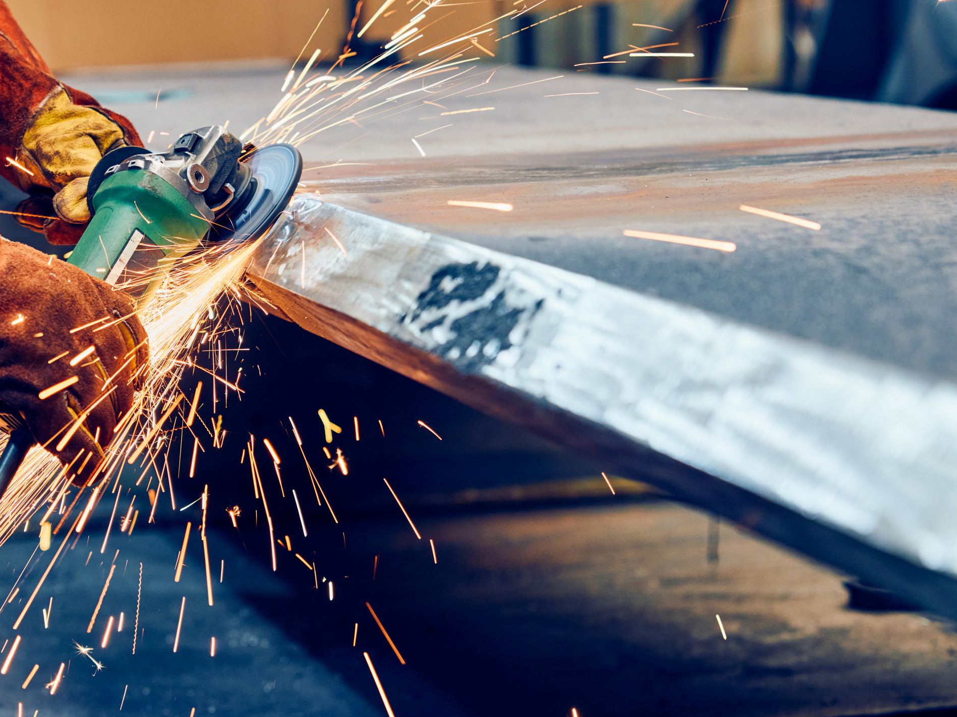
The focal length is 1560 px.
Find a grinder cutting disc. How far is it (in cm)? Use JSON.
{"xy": [259, 196], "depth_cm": 134.3}
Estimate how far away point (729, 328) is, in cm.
86.1
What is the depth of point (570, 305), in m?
0.942
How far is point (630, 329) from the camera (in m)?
0.903
